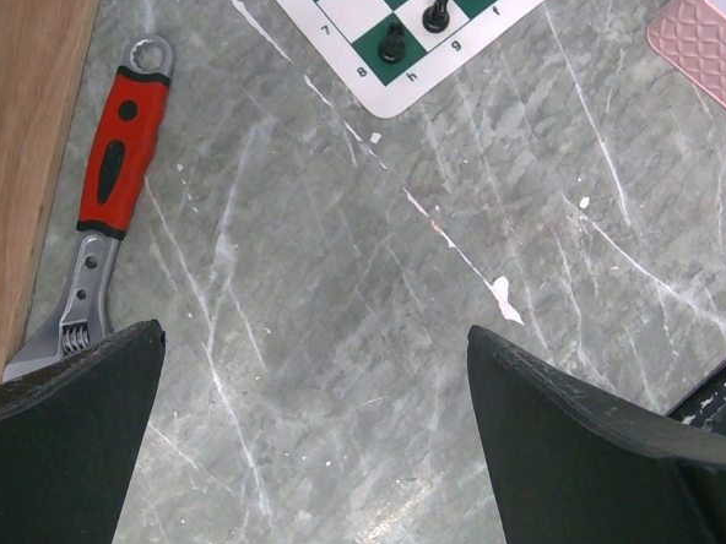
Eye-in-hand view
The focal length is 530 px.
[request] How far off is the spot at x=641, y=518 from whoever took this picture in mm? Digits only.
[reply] 67
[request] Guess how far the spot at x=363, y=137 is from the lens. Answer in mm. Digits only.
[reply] 347
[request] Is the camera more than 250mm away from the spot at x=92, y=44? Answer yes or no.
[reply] Yes
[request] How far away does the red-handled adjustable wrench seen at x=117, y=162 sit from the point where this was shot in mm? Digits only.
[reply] 319
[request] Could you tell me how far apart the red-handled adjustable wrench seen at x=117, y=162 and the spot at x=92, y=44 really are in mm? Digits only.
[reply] 90
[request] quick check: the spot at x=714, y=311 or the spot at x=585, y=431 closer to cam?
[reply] spot at x=585, y=431
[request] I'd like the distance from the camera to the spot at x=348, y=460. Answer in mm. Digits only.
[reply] 326
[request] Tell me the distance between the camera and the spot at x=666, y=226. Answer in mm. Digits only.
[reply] 355
